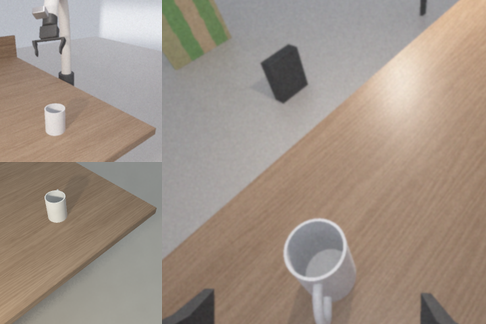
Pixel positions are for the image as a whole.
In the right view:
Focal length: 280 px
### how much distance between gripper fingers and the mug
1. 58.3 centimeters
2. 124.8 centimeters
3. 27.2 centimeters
3.

